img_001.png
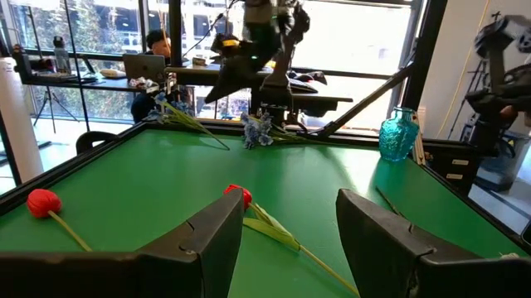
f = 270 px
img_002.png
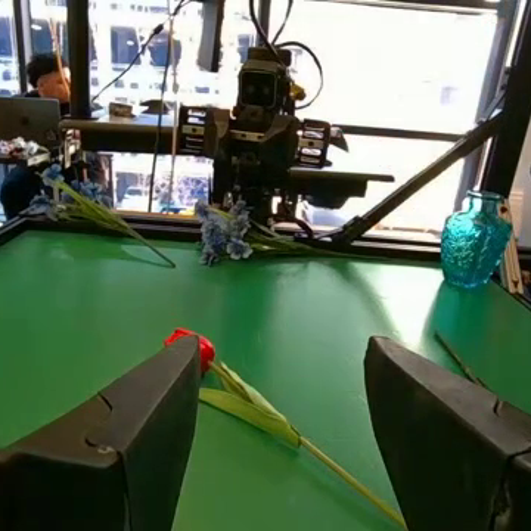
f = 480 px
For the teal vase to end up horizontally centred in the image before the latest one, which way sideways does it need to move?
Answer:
Left
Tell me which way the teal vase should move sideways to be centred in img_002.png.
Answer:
Left
